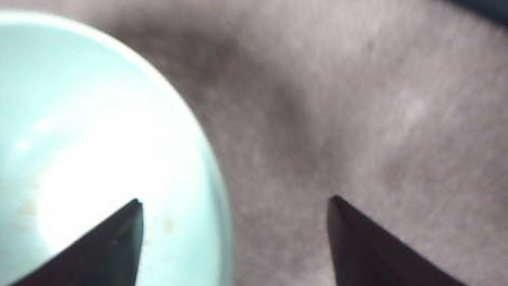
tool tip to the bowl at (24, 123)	9cm
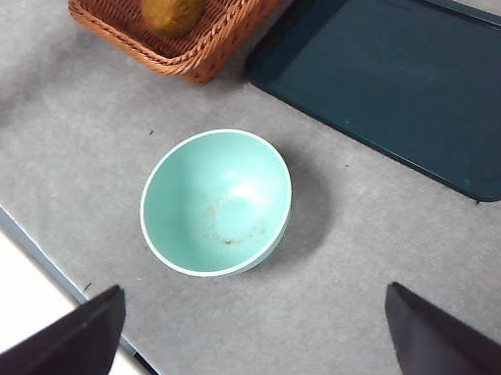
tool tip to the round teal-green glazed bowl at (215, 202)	27cm
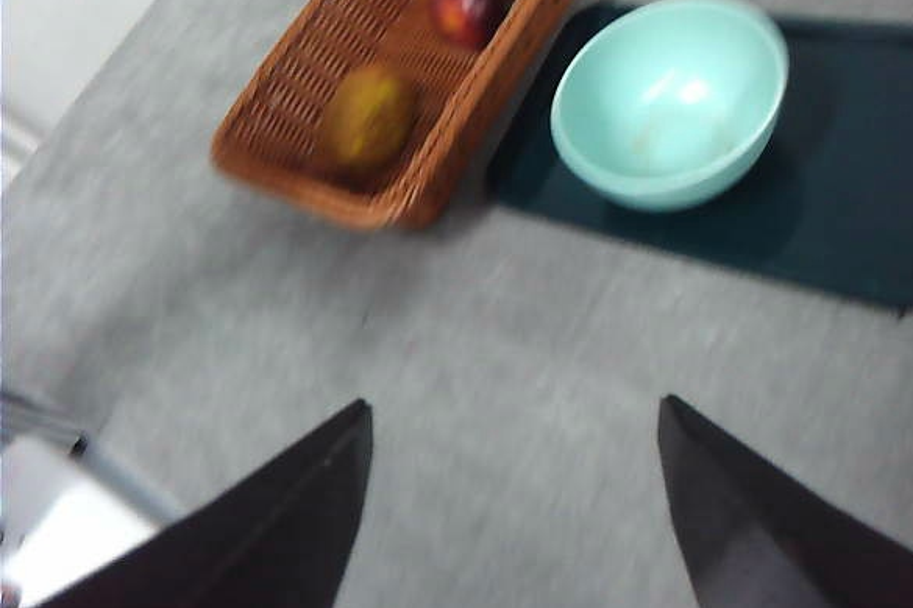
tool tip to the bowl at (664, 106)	32cm
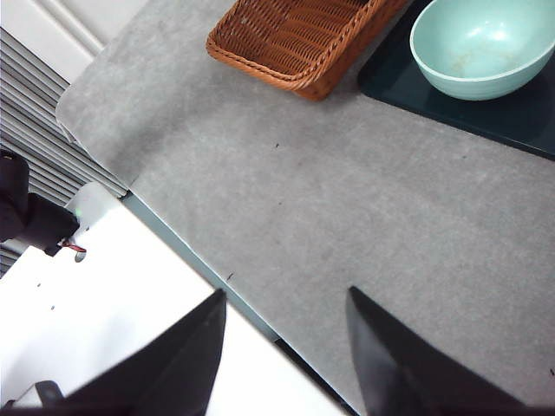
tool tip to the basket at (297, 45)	44cm
